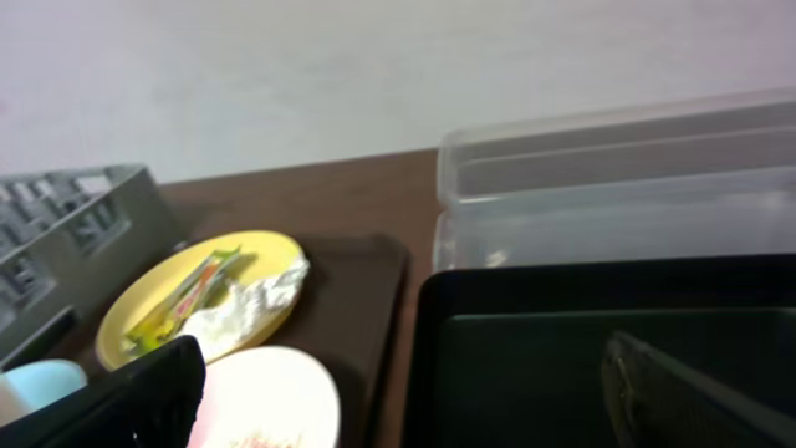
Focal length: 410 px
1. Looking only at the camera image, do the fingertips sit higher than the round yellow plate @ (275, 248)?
no
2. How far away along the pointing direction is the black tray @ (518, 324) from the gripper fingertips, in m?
0.174 m
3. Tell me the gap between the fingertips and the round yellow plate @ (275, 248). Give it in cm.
34.4 cm
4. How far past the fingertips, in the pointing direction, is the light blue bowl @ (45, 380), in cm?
13.5 cm
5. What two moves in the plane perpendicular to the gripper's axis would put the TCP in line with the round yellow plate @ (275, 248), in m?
left 0.125 m; down 0.126 m
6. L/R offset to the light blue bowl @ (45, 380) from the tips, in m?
left 0.244 m
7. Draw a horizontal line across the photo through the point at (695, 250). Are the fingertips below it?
yes
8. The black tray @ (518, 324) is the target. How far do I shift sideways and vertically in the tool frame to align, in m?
right 0.092 m; down 0.125 m
